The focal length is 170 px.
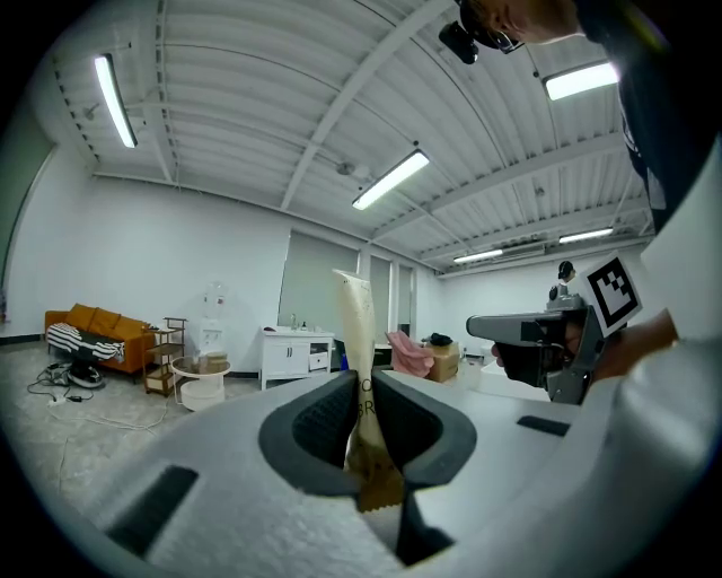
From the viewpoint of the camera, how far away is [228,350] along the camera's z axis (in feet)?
6.833

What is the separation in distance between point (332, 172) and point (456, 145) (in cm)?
159.3

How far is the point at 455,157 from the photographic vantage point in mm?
1602

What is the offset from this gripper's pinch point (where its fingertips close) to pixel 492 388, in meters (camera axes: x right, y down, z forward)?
(1.289, 0.949, 1.191)

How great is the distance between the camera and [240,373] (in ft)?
7.005

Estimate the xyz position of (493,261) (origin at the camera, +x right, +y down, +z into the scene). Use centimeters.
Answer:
(366.3, -75.4, 402.8)

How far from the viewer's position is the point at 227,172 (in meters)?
1.830

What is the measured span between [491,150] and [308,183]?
2474mm

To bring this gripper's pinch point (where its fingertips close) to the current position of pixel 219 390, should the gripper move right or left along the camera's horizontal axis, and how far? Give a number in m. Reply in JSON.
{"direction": "left", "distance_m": 1.474}

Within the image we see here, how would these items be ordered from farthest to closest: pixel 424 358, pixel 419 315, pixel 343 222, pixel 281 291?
pixel 419 315 → pixel 343 222 → pixel 281 291 → pixel 424 358

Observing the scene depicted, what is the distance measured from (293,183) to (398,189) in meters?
1.514

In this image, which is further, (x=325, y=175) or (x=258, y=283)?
(x=258, y=283)

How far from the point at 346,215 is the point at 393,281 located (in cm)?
206.4

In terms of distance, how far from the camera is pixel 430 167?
6.025ft

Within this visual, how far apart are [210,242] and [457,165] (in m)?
3.649

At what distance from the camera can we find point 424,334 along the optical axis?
15.736 feet

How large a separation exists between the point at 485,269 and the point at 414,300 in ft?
7.356

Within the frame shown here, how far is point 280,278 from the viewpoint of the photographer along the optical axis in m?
2.712

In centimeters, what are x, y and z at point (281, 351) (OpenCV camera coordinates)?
(-110.5, 87.1, 213.1)

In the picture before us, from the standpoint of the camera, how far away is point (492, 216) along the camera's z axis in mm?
2572

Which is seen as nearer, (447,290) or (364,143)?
(364,143)

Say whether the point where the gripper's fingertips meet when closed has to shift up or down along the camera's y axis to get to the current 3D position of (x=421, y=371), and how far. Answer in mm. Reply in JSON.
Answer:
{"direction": "down", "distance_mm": 1264}

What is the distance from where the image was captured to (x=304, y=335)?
235.5cm

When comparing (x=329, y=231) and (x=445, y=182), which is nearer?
(x=445, y=182)

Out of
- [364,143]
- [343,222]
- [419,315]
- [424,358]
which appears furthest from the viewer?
[419,315]

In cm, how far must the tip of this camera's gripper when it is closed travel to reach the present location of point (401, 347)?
281.5

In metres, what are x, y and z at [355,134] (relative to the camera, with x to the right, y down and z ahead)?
(-0.066, -1.668, 1.476)
